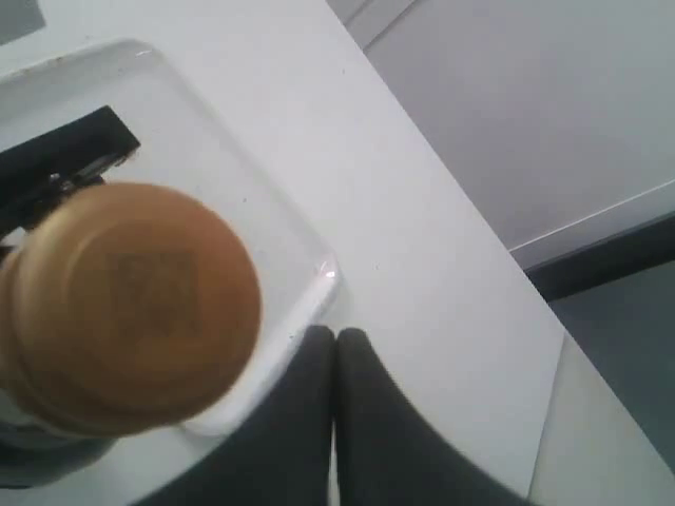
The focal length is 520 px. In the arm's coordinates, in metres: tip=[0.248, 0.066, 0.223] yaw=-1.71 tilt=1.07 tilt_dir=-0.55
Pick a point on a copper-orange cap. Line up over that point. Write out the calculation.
Copper-orange cap: pixel (179, 332)
Where the gripper would land: (63, 480)
Gap right in the image ≈ -0.039 m, ignoring height (the point only appears right of the landing spot because of the viewpoint)
Gap up in the image ≈ -0.002 m
Image right, in the arm's axes = (cos(yaw), sin(yaw)) = (cos(-1.71), sin(-1.71)) = (-0.139, -0.990)
Image up, in the arm's axes = (-sin(yaw), cos(yaw)) = (0.990, -0.139)
Move = gap right · image right + gap up · image up = -0.039 · (-0.139, -0.990) + (-0.002) · (0.990, -0.139) = (0.003, 0.039) m
Goal = tip + move = (0.248, 0.066) + (0.003, 0.039) = (0.251, 0.105) m
Length of the move = √(0.003² + 0.039²) = 0.039 m
Lined up before the move (within 0.02 m)? 0.039 ≥ 0.02, so no
